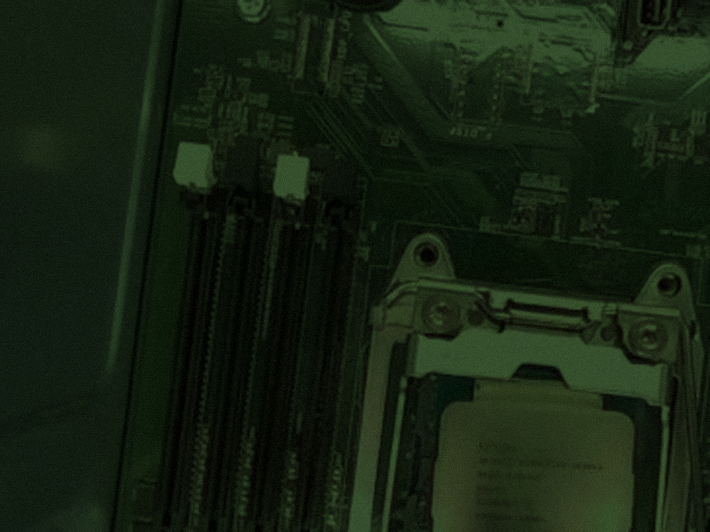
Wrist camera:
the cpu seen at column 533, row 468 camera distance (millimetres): 164
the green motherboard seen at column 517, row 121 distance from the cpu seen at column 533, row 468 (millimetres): 78
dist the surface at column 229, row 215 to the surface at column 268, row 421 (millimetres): 47
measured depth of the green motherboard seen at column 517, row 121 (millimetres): 174
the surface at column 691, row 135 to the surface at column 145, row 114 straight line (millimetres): 123
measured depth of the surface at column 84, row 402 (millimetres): 166
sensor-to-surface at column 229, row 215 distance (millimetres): 173
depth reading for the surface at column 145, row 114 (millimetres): 177
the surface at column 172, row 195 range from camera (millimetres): 179
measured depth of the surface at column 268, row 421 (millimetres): 177
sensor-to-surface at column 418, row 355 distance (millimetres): 170
